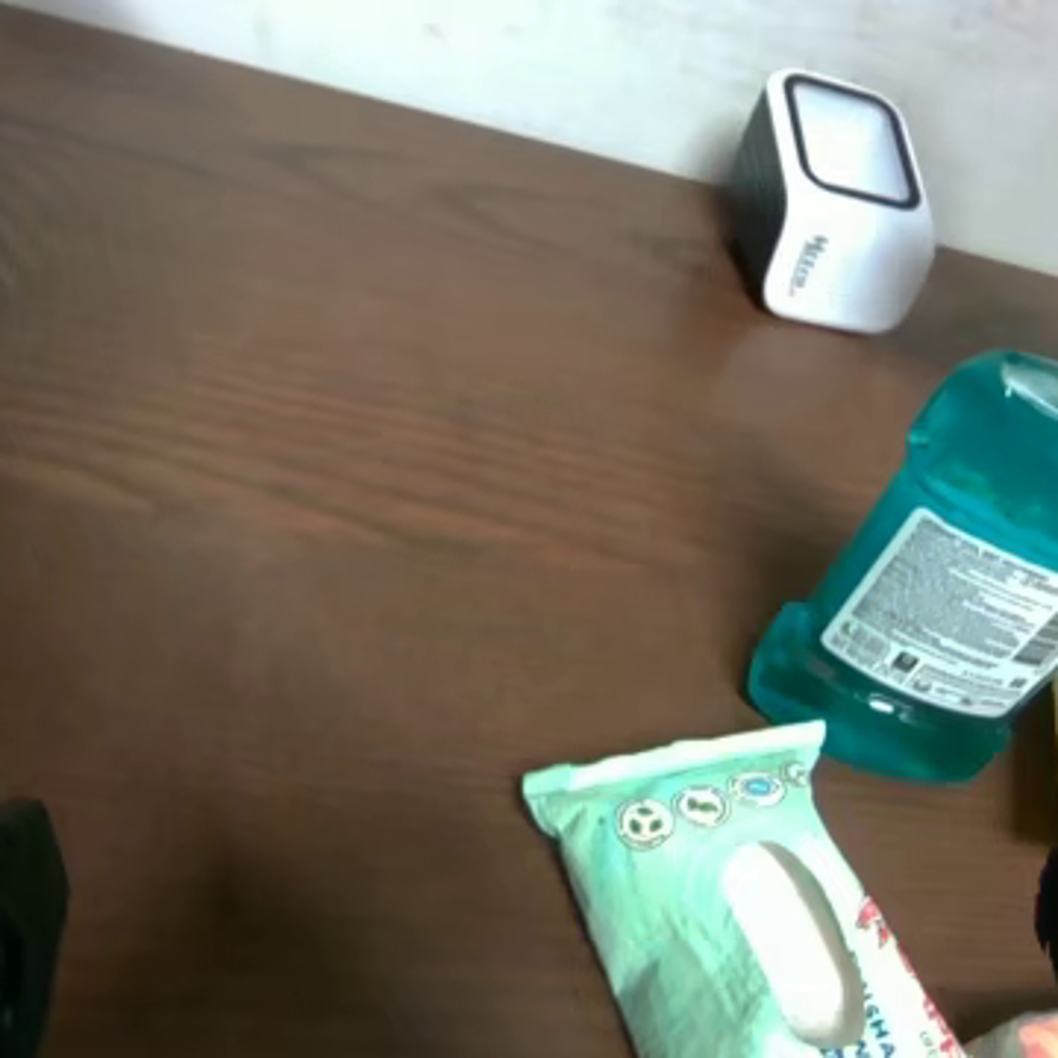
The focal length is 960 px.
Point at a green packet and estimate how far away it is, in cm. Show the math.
Position in the image: (756, 968)
Edges: (606, 973), (849, 870)
Span in pixels = sqrt((849 - 606)^2 + (973 - 870)^2) = 264 px
Real span ≈ 6.1 cm
Depth = focal length * real span / span in pixels = 960 * 6.1 / 264 = 22.2 cm
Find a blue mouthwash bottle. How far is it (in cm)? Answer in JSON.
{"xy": [1056, 501], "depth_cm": 22.2}
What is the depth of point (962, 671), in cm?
25.9
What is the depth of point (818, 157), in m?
0.476
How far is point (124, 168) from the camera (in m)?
0.411
